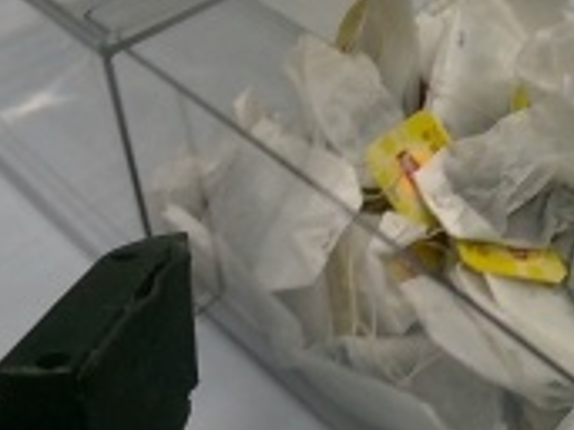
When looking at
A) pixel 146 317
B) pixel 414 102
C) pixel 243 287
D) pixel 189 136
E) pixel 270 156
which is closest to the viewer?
pixel 146 317

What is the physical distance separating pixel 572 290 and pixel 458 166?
0.153ft

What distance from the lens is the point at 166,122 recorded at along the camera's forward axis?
0.596ft

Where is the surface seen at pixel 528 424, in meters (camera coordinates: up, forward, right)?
(-0.043, 0.143, 0.049)

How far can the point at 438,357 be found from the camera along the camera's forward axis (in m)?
0.16

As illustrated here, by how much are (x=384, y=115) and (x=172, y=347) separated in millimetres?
144

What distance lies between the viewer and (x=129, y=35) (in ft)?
0.55

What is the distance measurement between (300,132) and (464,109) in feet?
0.17

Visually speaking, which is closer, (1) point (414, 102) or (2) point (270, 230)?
(2) point (270, 230)

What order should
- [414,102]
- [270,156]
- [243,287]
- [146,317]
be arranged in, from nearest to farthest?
[146,317]
[270,156]
[243,287]
[414,102]

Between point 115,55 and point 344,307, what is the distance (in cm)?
8.2

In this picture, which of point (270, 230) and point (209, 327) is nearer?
point (270, 230)

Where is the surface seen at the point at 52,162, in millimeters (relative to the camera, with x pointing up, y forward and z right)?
(17, 245, -76)

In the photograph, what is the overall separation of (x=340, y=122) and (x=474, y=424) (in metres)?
0.10

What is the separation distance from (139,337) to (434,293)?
0.259 ft

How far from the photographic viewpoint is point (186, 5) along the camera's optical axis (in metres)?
0.17

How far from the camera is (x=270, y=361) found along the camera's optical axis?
226mm

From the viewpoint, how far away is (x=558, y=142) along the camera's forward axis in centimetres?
19.4

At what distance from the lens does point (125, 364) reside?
3.09 inches

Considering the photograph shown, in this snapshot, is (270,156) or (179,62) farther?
(179,62)

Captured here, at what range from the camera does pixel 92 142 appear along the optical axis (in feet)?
0.66

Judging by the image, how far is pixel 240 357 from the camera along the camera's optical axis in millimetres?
238

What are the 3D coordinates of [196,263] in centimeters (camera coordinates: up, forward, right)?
(-1.5, 22.6, -2.7)
